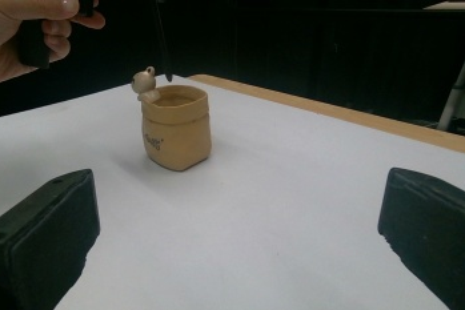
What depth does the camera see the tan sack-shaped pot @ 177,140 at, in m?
0.309 metres.

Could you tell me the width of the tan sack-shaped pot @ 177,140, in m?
0.074 metres.

